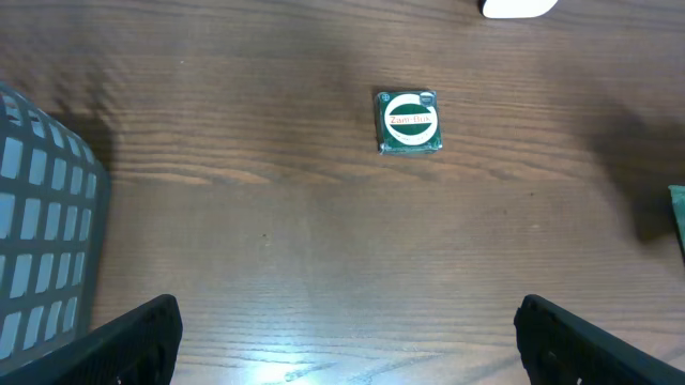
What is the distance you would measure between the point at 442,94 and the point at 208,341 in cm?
36.0

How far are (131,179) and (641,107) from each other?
591 mm

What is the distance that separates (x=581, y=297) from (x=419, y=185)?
21.6 centimetres

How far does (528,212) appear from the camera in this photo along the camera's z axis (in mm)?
385

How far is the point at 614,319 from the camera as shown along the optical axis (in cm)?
37.5

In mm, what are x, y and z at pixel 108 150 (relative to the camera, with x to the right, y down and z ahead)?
(-243, -44, 353)

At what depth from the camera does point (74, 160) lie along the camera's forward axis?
0.274 metres

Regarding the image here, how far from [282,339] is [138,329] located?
28.6cm

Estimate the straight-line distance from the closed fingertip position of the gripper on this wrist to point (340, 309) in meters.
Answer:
0.268

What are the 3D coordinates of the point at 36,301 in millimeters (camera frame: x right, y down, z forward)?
(-215, 75, 239)

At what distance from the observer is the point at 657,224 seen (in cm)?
39.8

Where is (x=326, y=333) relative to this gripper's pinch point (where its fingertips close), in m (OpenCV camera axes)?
(-0.017, 0.106, 0.250)

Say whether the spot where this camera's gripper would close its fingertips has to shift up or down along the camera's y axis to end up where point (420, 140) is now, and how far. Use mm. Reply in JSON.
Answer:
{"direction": "up", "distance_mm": 88}

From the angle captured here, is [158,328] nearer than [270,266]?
Yes

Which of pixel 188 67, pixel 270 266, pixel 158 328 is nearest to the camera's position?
pixel 158 328

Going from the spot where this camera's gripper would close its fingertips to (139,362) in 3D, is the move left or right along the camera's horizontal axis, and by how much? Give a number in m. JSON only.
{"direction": "left", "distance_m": 0.047}

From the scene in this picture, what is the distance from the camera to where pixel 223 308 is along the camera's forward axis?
1.113ft

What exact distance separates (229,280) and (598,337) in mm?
327

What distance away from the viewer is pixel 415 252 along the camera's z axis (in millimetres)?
366

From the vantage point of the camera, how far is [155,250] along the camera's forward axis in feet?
1.122

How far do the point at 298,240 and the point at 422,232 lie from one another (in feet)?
0.430

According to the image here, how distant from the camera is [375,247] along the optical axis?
14.29 inches

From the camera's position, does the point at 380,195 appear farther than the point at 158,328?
Yes

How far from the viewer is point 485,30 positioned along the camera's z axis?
0.417 m

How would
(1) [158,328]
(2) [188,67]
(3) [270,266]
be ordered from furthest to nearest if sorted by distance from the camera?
(2) [188,67], (3) [270,266], (1) [158,328]

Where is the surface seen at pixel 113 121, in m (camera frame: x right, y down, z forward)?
(-0.241, -0.075, 0.358)
